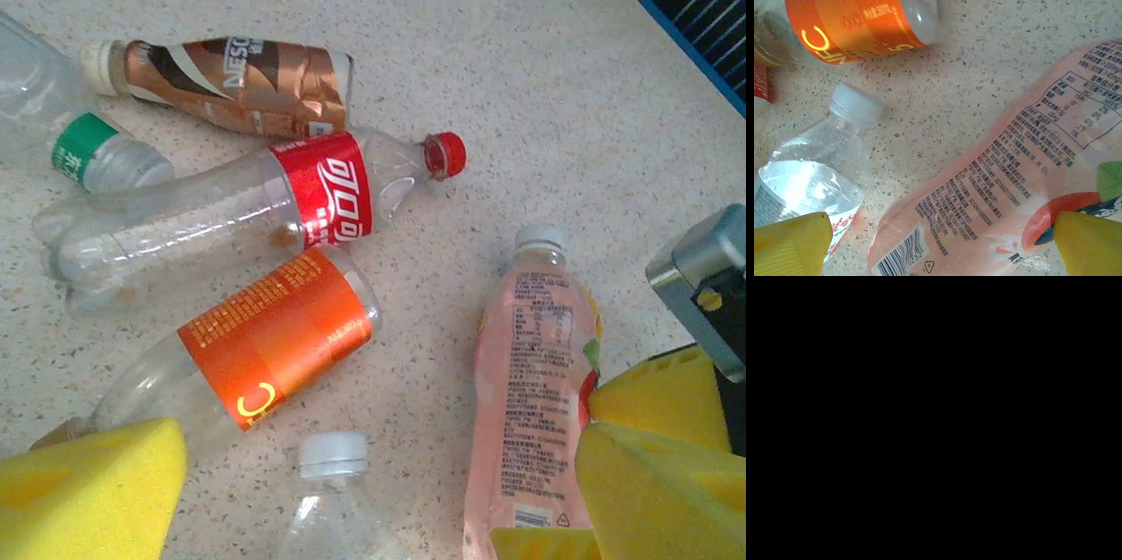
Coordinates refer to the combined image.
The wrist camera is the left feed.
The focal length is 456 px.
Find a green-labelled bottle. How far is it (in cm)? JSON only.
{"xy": [87, 151], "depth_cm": 23.5}
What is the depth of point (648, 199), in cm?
39.2
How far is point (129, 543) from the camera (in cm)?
7.4
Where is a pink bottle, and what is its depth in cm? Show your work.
Location: (530, 397)
Edge pixels: (475, 393), (587, 400)
Apparent size = √((587 − 475)² + (400 − 393)²) = 112 px
Physical size ≈ 5.5 cm
Distance = focal length × physical size / apparent size = 456 × 5.5 / 112 = 22.4 cm
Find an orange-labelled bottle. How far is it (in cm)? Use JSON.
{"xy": [275, 339], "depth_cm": 20.0}
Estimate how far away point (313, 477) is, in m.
0.205
